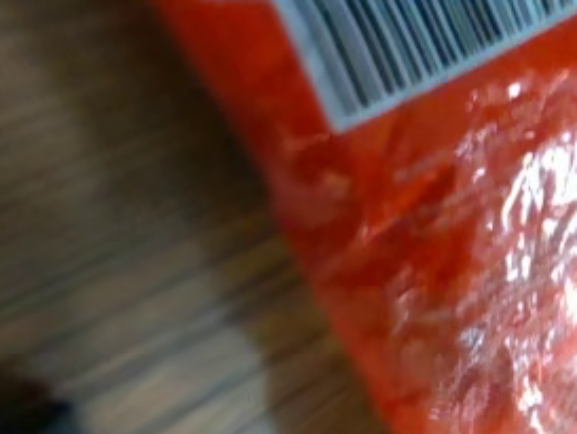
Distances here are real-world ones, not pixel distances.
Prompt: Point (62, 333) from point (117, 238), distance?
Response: 1.5 centimetres.

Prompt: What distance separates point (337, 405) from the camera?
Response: 13.0 centimetres.

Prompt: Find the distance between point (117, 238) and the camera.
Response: 10.1 centimetres.

